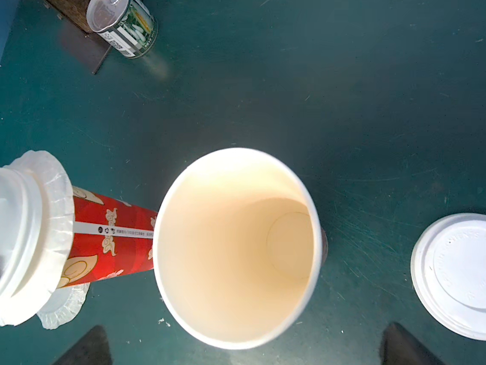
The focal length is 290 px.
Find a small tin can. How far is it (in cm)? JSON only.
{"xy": [120, 17], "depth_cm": 38.0}
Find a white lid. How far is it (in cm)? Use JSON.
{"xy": [482, 280], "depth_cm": 22.3}
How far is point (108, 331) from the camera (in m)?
0.359
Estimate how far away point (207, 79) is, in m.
0.381
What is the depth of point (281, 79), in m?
0.341
